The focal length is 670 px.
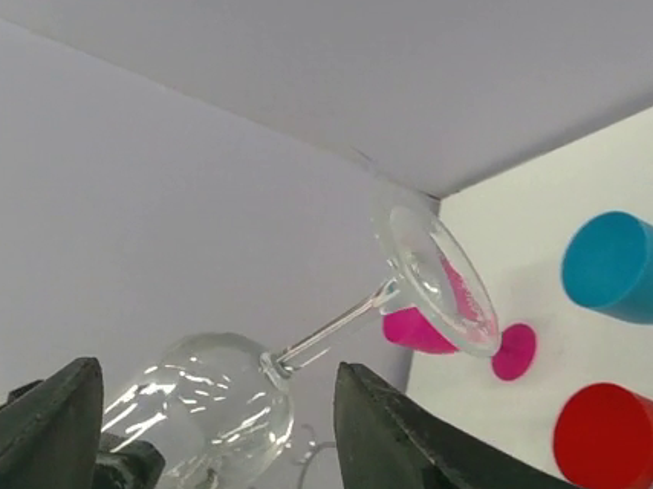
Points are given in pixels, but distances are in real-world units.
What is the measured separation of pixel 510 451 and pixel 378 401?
2.448 ft

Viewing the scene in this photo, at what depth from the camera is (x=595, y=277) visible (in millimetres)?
580

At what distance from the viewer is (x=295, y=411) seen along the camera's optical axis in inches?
37.55

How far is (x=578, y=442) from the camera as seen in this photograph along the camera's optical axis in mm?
511

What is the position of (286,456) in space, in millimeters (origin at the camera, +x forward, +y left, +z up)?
(930, 58, -301)

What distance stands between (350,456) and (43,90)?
2.902 ft

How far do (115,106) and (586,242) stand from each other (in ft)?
2.104

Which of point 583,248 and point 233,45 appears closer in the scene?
point 583,248

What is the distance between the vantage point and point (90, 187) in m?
0.880

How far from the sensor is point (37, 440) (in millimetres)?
89

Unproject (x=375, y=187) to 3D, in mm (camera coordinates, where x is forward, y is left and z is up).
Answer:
(1099, -74, 91)

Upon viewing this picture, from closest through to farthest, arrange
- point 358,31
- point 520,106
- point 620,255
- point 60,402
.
point 60,402 < point 620,255 < point 358,31 < point 520,106

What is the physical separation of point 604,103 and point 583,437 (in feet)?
1.544

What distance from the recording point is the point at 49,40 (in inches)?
35.40

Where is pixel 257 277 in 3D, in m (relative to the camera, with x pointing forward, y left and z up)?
(0.970, 0.103, -0.049)

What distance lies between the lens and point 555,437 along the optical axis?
53.0cm

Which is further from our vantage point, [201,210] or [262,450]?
[201,210]

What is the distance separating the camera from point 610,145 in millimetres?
858

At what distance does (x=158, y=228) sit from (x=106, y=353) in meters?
0.190

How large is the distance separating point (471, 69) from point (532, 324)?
315mm

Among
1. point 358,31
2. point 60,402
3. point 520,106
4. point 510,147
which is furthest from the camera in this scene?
point 510,147

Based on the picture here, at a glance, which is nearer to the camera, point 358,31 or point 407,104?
point 358,31

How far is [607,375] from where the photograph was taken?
2.382 feet
